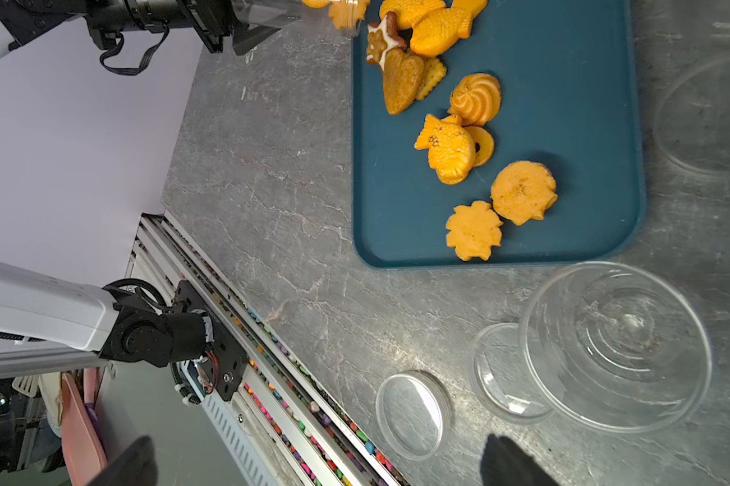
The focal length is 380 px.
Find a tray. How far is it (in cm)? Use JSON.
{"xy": [552, 33], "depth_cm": 27.6}
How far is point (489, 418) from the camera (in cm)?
28.7
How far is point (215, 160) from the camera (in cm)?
58.4
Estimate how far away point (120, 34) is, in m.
0.355
